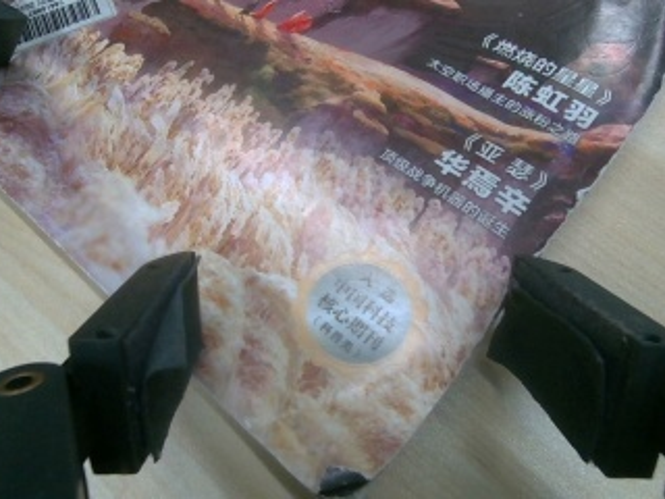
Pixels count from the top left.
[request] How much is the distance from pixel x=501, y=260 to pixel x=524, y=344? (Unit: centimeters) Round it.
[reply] 2 cm.
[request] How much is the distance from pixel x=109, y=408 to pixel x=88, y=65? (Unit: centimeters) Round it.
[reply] 11 cm.
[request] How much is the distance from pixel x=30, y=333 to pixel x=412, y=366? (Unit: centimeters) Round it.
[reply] 10 cm.
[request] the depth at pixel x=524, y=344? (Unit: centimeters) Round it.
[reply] 8 cm.
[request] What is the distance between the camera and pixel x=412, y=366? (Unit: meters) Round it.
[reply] 0.10 m.
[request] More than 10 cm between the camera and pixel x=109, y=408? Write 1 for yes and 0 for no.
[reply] 0
